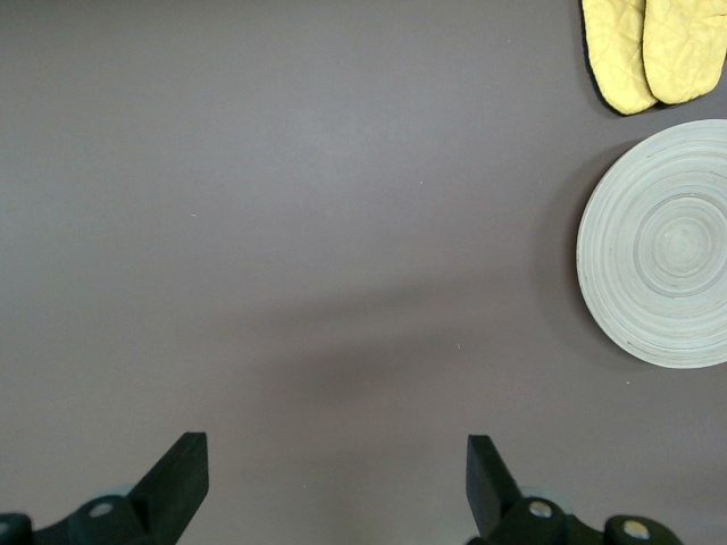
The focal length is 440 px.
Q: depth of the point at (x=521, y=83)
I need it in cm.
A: around 51.7 cm
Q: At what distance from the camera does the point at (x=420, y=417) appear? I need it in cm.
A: around 57.9 cm
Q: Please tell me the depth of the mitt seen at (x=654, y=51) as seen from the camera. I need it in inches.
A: around 19.5 in
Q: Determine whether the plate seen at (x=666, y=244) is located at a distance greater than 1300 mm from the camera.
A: no
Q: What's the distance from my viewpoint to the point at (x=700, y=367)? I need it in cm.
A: around 55.4 cm
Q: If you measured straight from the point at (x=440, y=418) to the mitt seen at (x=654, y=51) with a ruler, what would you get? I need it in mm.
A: around 506 mm
